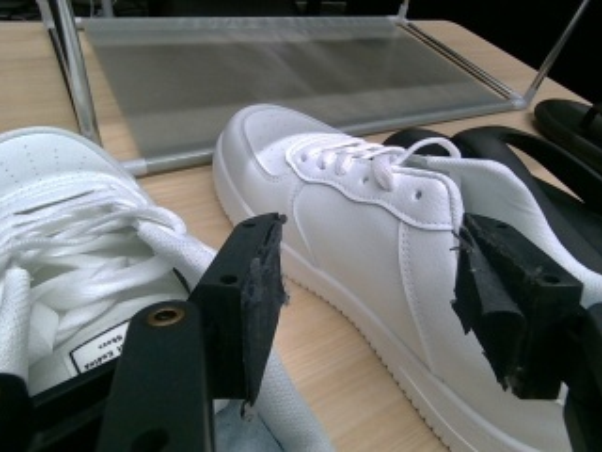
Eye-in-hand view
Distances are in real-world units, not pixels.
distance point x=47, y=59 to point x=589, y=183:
49 cm
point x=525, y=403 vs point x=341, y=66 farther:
point x=341, y=66
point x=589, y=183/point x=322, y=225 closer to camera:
point x=322, y=225
